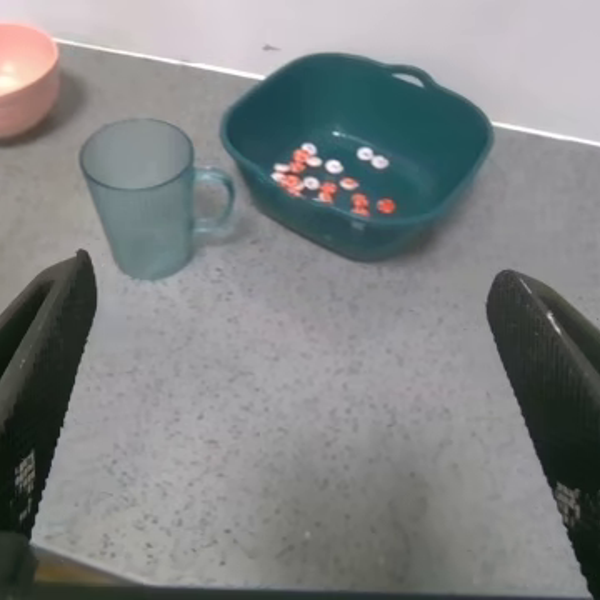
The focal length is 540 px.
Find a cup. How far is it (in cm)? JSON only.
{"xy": [140, 197], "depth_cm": 38.2}
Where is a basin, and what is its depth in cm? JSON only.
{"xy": [447, 124], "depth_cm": 51.4}
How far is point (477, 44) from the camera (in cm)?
56.2
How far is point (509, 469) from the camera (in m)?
0.37
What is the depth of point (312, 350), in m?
0.43
